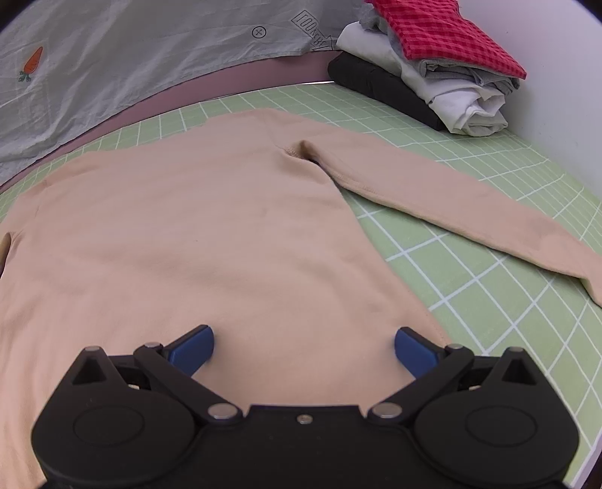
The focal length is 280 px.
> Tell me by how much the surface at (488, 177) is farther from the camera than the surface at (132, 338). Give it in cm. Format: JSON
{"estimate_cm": 14.3}
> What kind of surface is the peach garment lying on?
A green surface with a white grid
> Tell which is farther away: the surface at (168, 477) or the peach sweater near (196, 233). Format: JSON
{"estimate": "peach sweater near (196, 233)"}
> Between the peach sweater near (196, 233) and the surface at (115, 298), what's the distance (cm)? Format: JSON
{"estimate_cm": 7.8}
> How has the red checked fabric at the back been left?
It is folded and sitting on top of a stack of other fabrics.
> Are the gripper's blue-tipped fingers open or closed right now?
The gripper is open, with its two fingers well apart.
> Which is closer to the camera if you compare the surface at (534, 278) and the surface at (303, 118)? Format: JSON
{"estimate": "surface at (534, 278)"}
